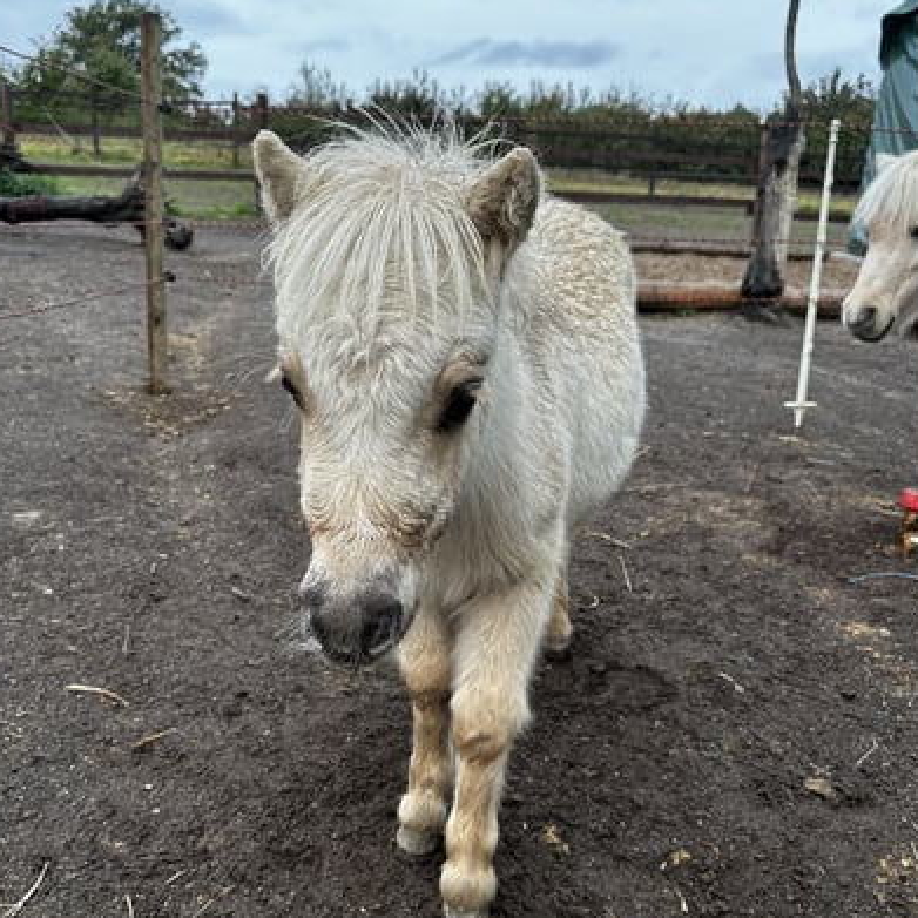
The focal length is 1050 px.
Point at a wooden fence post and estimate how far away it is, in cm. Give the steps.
Position in the image: (153, 193)
Endpoints: (149, 15), (158, 390)
Size in pixels = sqrt((158 - 149)^2 + (390 - 15)^2) = 375 px
Real size ≈ 124.3 cm
Depth = focal length * real size / size in pixels = 1050 * 124.3 / 375 = 348.0 cm
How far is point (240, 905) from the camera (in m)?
1.66
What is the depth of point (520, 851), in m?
1.78
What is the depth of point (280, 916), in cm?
163.6
